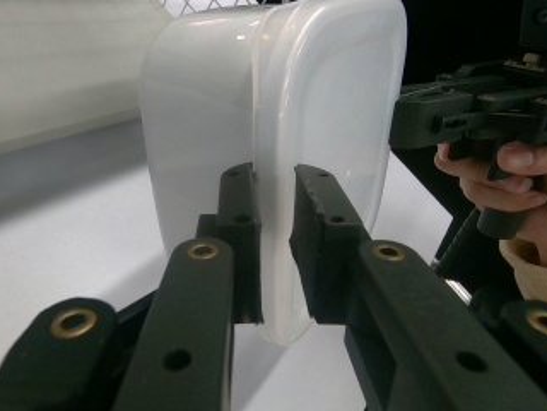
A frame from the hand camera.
The surface at (156, 297) sits 6.1 centimeters from the camera.
From the camera's viewpoint, the closer of the surface at (484, 196) and the surface at (294, 120) is the surface at (294, 120).
The z-distance from the camera to the surface at (424, 245) is 47.5 centimeters.
Of the surface at (532, 131) and the surface at (33, 391), the one nearer the lens is the surface at (33, 391).
The z-distance from the camera to the surface at (93, 218) is 24.2 centimeters.
The distance of the surface at (93, 218) from the surface at (532, 131) is about 25.5 centimeters.
The distance separating the surface at (156, 297) and the surface at (33, 391) is roughly 2.1 centimeters.
